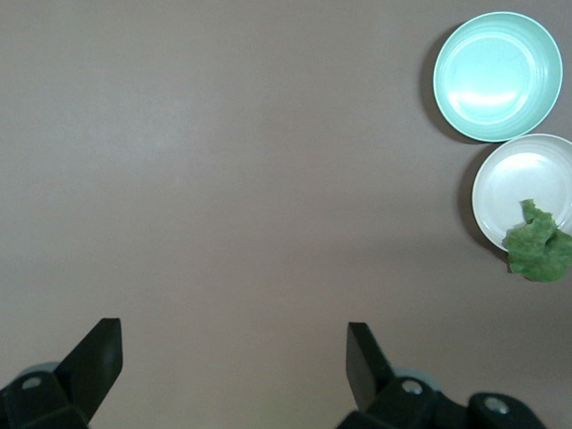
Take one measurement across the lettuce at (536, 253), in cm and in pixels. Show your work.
True size: about 10.6 cm
Edge pixels: (525, 277), (553, 218)
Size in the image = sqrt((553 - 525)^2 + (277 - 218)^2) = 65 px
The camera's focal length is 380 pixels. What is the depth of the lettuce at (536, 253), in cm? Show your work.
Distance from the camera = focal length * true size / size in the image = 380 * 10.6 / 65 = 62.0 cm
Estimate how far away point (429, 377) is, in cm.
66.9
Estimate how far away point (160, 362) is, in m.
0.682
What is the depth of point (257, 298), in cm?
66.5
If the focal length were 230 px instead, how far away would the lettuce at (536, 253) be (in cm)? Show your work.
Distance from the camera = focal length * true size / size in the image = 230 * 10.6 / 65 = 37.5 cm
